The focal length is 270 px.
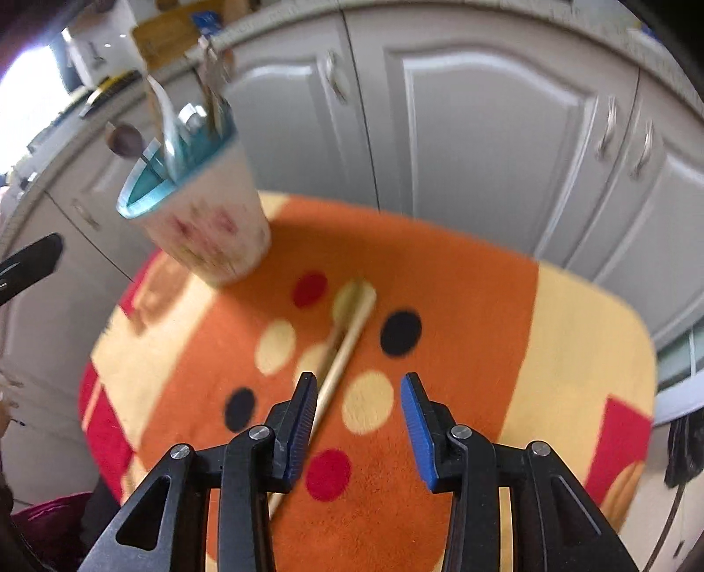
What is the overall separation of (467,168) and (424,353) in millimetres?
395

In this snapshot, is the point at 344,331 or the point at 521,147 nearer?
the point at 344,331

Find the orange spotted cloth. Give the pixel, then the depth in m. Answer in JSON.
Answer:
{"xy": [440, 273], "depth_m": 0.202}

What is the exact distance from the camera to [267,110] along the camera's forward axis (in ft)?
1.54

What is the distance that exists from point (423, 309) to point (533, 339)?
8.6 cm

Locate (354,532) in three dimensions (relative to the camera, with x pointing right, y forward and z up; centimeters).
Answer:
(0.0, 12.6, -13.6)

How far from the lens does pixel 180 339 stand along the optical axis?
218 mm

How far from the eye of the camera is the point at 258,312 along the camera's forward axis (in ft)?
0.71

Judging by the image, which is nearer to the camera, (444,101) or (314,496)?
(314,496)

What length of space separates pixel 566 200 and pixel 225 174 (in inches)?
19.56

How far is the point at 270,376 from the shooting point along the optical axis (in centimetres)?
18.7

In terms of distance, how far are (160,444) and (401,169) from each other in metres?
0.57

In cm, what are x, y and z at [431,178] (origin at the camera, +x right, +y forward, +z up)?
(14.9, 46.7, 26.0)

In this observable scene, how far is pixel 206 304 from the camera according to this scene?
23.2 centimetres

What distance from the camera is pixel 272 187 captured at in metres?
0.74

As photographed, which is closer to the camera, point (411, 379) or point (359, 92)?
point (411, 379)

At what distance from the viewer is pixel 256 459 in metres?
0.07

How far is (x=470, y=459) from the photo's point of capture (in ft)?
0.21
